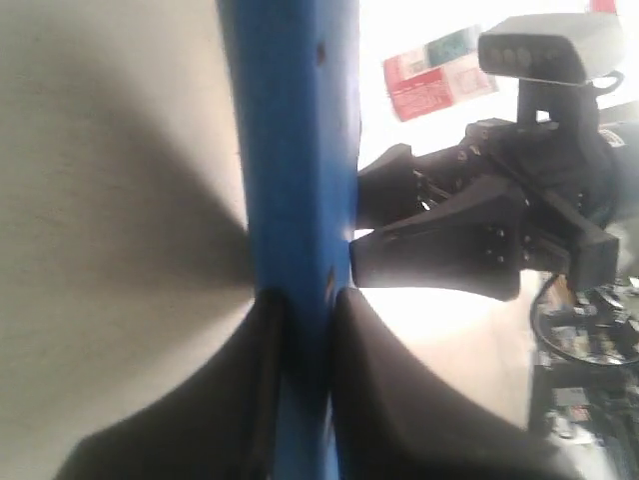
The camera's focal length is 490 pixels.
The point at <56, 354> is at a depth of 0.163 metres.
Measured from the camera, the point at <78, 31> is 0.207 metres away.
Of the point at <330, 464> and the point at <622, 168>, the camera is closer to the point at <330, 464>.
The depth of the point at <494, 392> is 0.688 metres.
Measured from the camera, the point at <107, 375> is 0.176 metres away.
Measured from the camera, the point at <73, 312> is 0.172 metres away.
